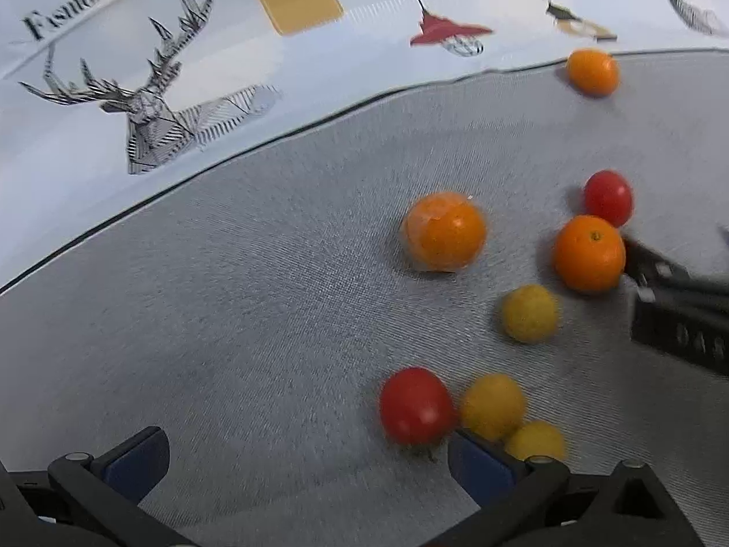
In the image, the grey cloth located at (x=244, y=315) is, relative to the red tomato located at (x=414, y=404), on the left.
Vertical direction in the photo, the red tomato located at (x=414, y=404) to the grey cloth located at (x=244, y=315): up.
Moving the grey cloth located at (x=244, y=315) over to the yellow-green fruit located at (x=491, y=409) requires a horizontal shift in the frame to the right.
Vertical direction in the photo, the yellow-green fruit located at (x=491, y=409) to the grey cloth located at (x=244, y=315): up.
